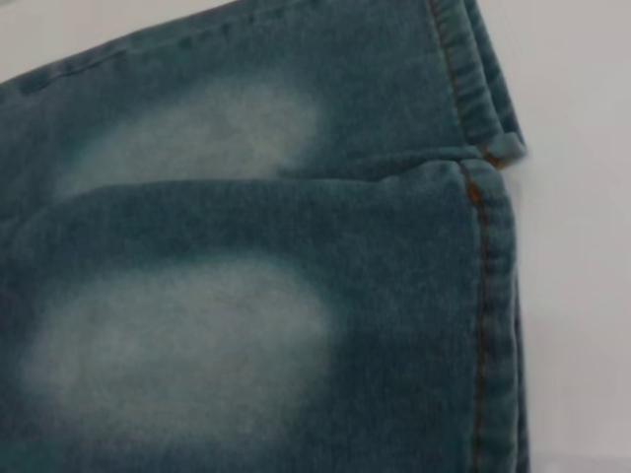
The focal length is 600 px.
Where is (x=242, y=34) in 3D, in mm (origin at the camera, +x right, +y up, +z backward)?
(-48, 122, -361)

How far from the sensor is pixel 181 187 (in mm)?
292

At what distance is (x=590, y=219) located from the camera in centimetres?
24.7

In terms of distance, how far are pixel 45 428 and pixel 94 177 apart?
142 mm

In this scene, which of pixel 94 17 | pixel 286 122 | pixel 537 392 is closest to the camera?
pixel 537 392

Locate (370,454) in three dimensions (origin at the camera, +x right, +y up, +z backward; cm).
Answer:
(1.9, -8.5, -23.7)

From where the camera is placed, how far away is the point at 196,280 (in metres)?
0.291

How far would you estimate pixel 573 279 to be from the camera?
0.786 feet

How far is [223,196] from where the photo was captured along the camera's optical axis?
0.284 m

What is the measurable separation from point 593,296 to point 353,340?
0.097 metres

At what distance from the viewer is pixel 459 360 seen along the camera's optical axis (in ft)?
0.775

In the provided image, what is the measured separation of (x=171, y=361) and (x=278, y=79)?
163mm

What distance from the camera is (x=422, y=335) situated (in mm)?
244

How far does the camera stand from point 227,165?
0.323 m

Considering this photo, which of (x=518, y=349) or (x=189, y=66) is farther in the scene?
(x=189, y=66)

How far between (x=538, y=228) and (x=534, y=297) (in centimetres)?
3.0

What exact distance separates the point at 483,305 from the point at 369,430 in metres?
0.068

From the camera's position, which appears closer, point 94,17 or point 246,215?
point 246,215

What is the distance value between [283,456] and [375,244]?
97 millimetres

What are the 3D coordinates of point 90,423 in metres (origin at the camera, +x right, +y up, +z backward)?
(-0.111, -0.089, -0.289)

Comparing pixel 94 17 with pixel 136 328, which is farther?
pixel 94 17

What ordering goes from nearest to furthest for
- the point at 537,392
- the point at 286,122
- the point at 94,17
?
the point at 537,392 → the point at 286,122 → the point at 94,17

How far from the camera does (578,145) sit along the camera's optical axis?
0.261m
